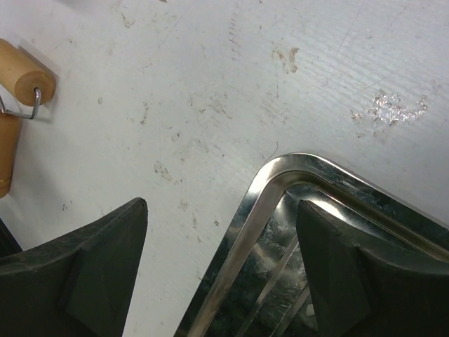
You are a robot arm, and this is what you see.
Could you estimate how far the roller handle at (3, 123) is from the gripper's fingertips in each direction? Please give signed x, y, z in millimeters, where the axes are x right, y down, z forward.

-251, -69, 192

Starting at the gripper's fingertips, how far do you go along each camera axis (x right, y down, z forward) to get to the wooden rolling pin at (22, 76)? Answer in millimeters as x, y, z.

-199, -108, 147

